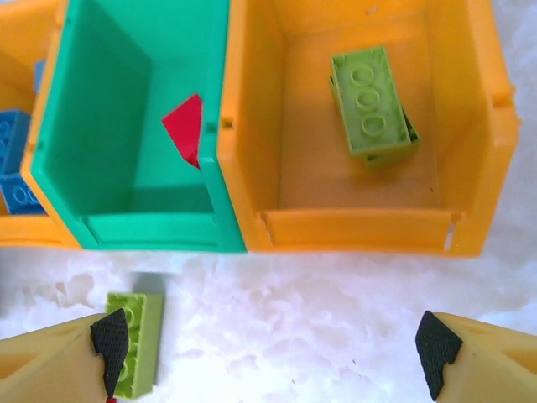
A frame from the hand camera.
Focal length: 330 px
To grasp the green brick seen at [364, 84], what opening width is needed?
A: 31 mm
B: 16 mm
A

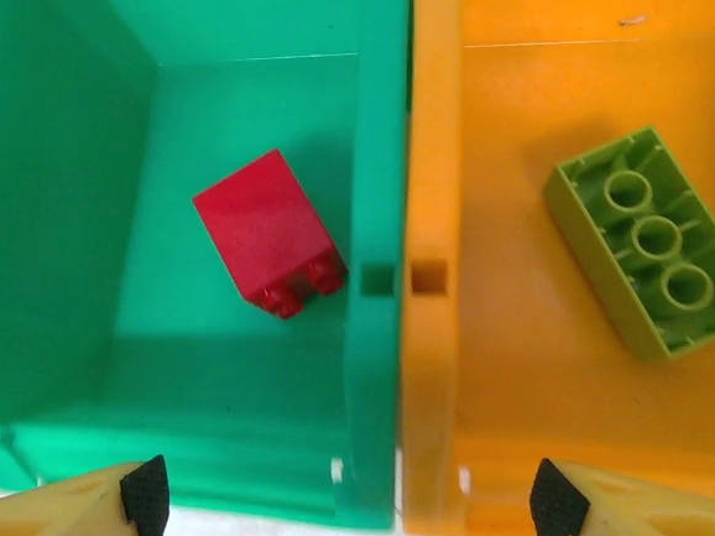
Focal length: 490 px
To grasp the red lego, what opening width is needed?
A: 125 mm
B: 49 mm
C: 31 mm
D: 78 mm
C

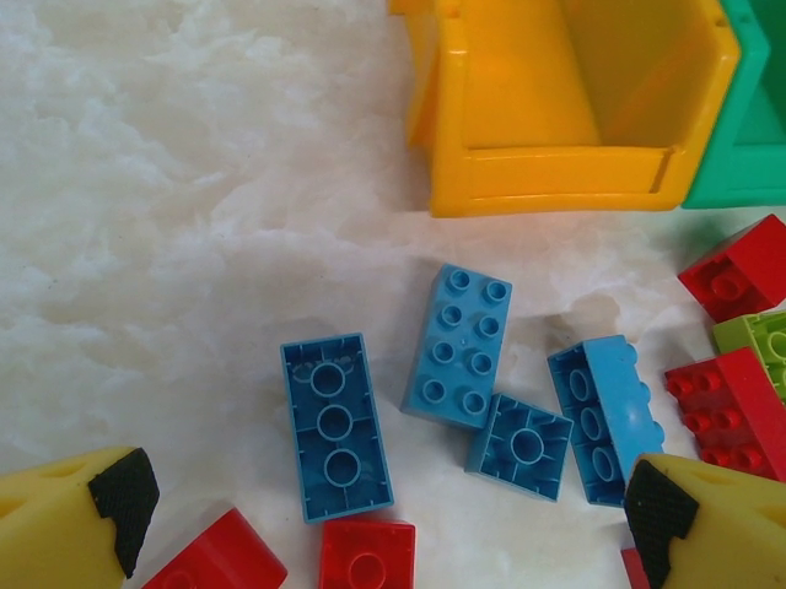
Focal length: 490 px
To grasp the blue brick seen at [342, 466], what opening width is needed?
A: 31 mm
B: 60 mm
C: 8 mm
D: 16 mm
A

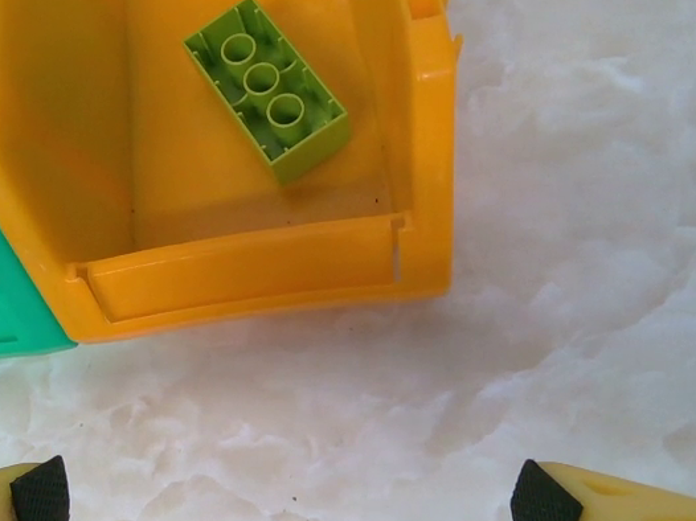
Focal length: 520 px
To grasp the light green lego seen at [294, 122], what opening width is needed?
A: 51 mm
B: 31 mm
B

